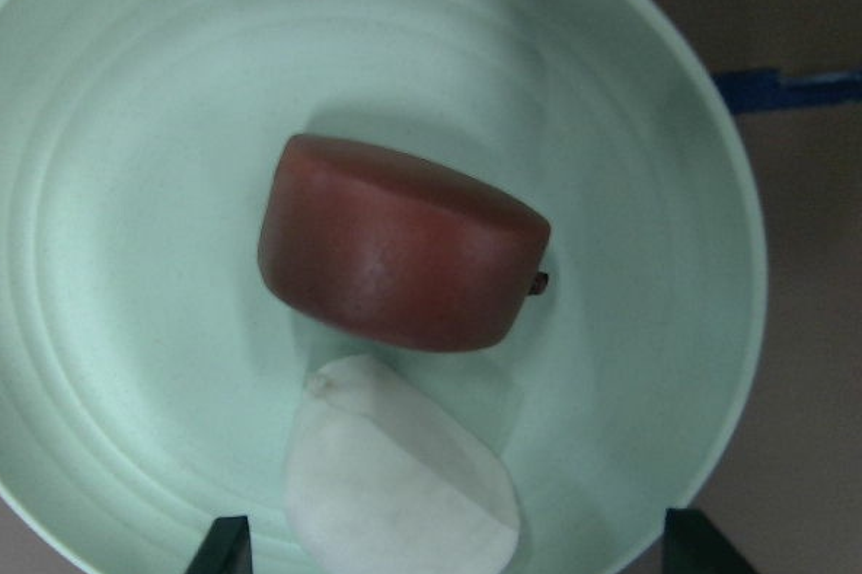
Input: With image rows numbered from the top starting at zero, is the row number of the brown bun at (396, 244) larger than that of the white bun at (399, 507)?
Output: No
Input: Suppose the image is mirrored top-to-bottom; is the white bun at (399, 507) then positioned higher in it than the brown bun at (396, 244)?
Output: Yes
